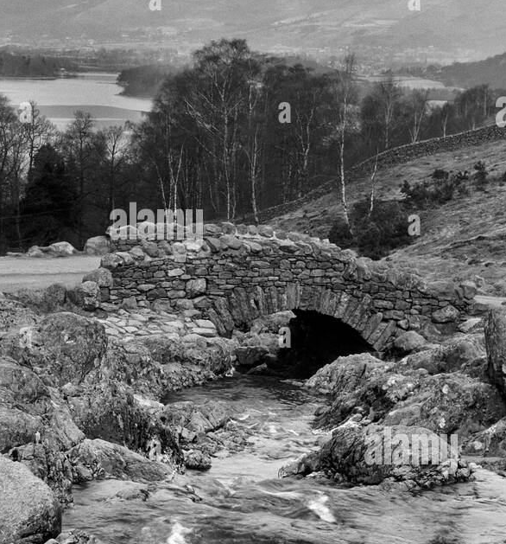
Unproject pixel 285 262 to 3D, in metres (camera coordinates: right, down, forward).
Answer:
(0.64, -0.19, 22.78)

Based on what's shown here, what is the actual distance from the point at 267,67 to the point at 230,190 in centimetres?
1115

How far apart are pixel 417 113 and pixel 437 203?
111 feet

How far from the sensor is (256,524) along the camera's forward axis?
11.3 meters

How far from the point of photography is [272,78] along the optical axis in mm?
53449

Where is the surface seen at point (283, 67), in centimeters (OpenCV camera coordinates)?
(146, -990, 5472)

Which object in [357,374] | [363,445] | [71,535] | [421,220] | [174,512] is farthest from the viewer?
[421,220]

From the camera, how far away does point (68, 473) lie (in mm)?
11840

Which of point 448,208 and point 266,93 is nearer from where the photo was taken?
point 448,208

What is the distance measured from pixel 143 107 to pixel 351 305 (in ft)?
145

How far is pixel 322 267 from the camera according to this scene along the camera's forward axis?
22797 millimetres

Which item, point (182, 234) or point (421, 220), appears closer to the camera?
point (182, 234)

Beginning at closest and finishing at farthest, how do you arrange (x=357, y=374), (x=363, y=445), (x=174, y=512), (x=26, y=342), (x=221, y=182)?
(x=174, y=512), (x=363, y=445), (x=26, y=342), (x=357, y=374), (x=221, y=182)

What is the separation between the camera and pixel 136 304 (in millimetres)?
21998

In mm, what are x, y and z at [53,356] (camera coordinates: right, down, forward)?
(-2824, 1203, 15822)

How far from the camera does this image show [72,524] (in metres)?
10.7

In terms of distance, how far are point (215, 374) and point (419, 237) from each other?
804 inches

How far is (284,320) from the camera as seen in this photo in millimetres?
25488

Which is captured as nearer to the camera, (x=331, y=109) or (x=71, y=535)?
(x=71, y=535)

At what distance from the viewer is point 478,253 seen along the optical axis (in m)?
35.2

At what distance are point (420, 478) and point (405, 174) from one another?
39262mm

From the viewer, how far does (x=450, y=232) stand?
39.9m

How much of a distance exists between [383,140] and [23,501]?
206 feet
